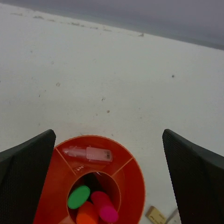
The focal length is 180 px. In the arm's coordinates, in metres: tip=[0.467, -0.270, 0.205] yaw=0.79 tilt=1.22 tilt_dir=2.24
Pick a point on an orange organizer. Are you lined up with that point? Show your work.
Orange organizer: pixel (138, 186)
Where the gripper would land if lowered straight down: (83, 160)
Error right in the image ≈ 0.074 m
Error up in the image ≈ -0.036 m
Image right, in the arm's axes = (cos(yaw), sin(yaw)) = (cos(0.79), sin(0.79)) = (0.704, 0.710)
Image up, in the arm's axes = (-sin(yaw), cos(yaw)) = (-0.710, 0.704)
Move = error right × image right + error up × image up = 0.074 × (0.704, 0.710) + (-0.036) × (-0.710, 0.704) = (0.078, 0.027) m
Goal = tip + move = (0.467, -0.270) + (0.078, 0.027) = (0.545, -0.243) m
Distance to move = √(0.078² + 0.027²) = 0.083 m
Lined up (within 0.02 m)? 0.083 ≥ 0.02, so no
